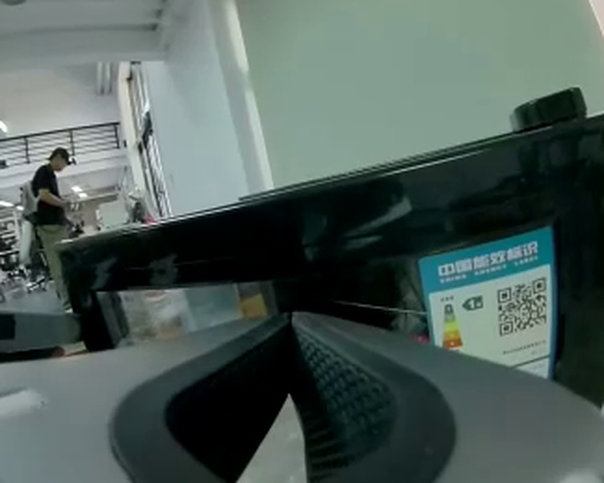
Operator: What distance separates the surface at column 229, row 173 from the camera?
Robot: Roughly 194.6 centimetres.
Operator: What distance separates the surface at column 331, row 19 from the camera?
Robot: Roughly 111.2 centimetres.
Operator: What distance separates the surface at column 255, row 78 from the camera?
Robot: Roughly 169.7 centimetres.
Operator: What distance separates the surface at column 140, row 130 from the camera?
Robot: Roughly 365.0 centimetres.
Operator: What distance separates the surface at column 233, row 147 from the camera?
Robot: Roughly 180.3 centimetres.
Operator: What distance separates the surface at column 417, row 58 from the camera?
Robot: Roughly 91.7 centimetres.
